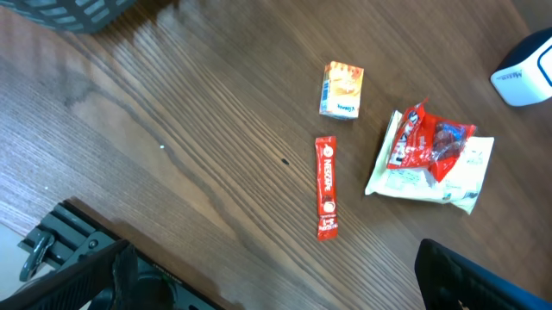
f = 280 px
- What's the depth to the red stick @ [327, 189]?
- 16.4 inches
- Pixel [287, 232] is how far from the camera?
- 16.2 inches
- Where along the depth axis is pixel [171, 201], counting from the camera?
- 14.3 inches
